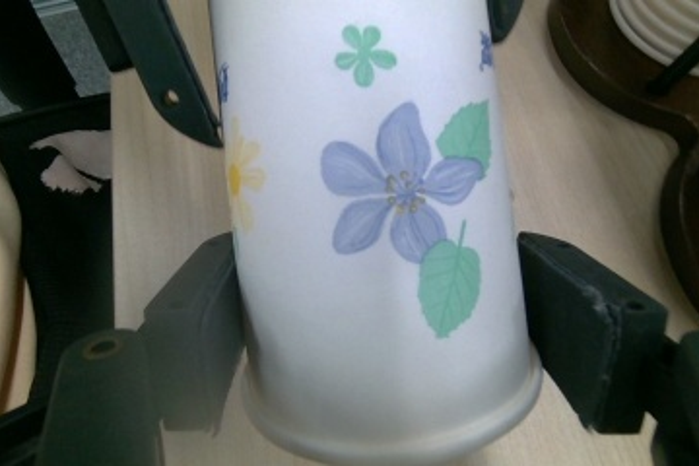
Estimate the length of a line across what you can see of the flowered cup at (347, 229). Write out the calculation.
True size ~ 4.5 cm
Opposite edges: (236, 239), (509, 215)
Size in the image = sqrt((509 - 236)**2 + (239 - 215)**2) = 274 px
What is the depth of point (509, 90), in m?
0.17
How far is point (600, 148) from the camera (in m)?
0.16
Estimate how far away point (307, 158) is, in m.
0.06
